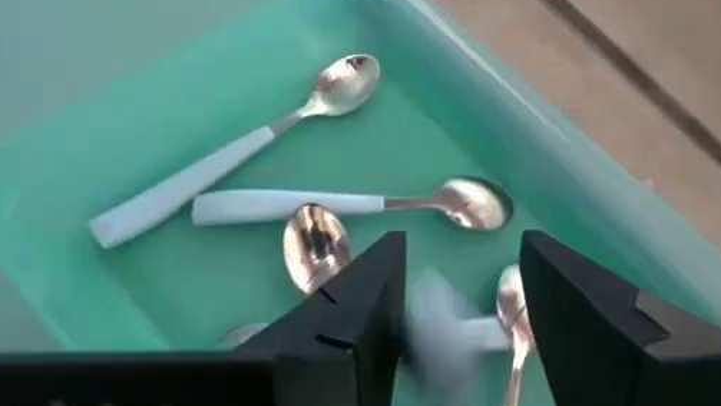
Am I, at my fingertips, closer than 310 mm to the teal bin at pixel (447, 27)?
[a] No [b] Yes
b
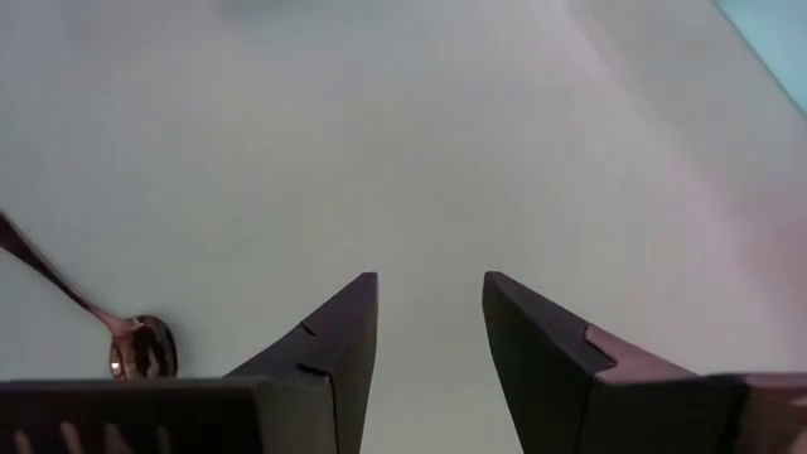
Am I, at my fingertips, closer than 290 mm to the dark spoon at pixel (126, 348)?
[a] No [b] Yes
b
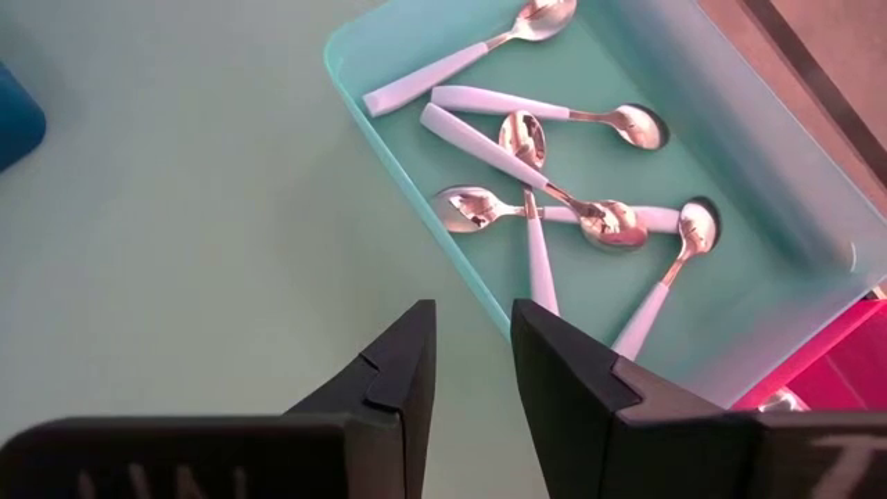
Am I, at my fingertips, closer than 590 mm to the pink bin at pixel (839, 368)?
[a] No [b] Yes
b
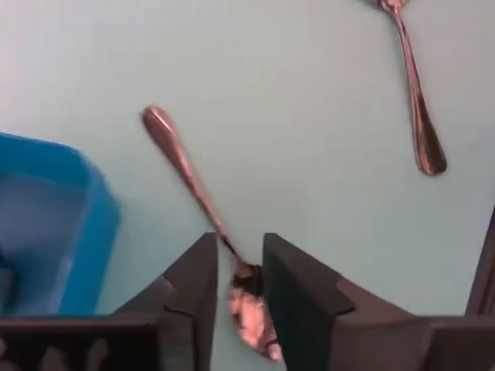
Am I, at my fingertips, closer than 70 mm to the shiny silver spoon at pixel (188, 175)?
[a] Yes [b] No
b
